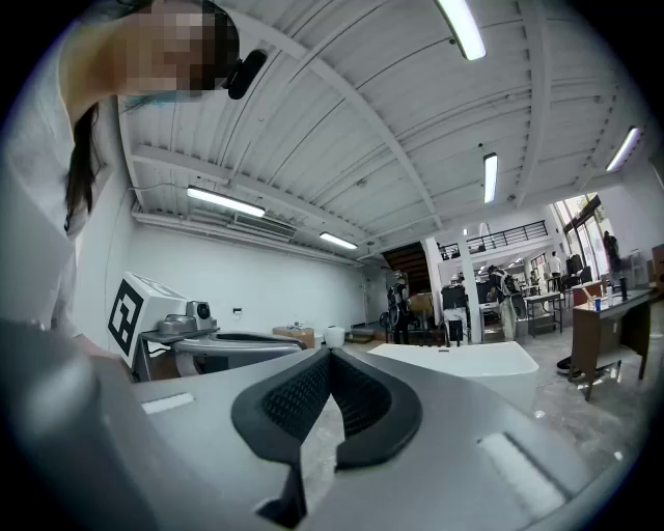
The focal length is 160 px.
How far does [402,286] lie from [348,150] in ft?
8.969

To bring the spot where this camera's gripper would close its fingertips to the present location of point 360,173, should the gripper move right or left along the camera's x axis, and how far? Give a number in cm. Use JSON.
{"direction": "right", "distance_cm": 40.8}

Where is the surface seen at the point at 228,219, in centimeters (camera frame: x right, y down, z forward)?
(-199.1, -94.7, 263.8)

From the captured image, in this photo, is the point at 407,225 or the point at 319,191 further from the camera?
the point at 407,225

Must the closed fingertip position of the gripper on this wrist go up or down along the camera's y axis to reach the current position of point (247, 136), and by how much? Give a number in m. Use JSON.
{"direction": "up", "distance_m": 1.508}

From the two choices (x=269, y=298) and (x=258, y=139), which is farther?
(x=269, y=298)

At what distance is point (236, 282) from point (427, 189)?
13.255 ft

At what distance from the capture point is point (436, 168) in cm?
181.9

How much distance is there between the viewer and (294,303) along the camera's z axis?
3819 millimetres

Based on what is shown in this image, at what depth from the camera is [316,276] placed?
451.5cm

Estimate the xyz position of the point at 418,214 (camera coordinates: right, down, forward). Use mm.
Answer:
(1864, -1175, 3053)

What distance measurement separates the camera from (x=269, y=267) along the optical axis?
355.8 centimetres

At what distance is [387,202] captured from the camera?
2.688 m

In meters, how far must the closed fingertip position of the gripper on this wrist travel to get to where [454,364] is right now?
1.379

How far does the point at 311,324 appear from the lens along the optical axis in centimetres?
403.9

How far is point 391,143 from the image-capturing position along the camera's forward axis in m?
1.376

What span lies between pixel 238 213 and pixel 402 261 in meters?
4.648

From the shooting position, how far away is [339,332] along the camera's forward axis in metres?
3.983

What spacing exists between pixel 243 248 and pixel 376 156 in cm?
309.7

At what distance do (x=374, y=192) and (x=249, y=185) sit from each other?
1922 millimetres

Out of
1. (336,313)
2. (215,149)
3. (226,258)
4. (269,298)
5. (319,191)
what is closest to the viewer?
(215,149)

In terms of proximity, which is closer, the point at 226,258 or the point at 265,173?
the point at 265,173

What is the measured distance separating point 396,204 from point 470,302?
2.573m

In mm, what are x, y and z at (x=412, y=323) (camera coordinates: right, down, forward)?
(2093, 1429, 3738)

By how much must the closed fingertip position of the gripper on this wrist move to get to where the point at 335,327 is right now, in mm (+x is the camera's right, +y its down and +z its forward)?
(99, 1574, 4091)

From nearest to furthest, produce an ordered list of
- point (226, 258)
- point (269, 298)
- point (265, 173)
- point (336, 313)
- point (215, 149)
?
point (215, 149) → point (265, 173) → point (226, 258) → point (269, 298) → point (336, 313)

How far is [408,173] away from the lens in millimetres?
1798
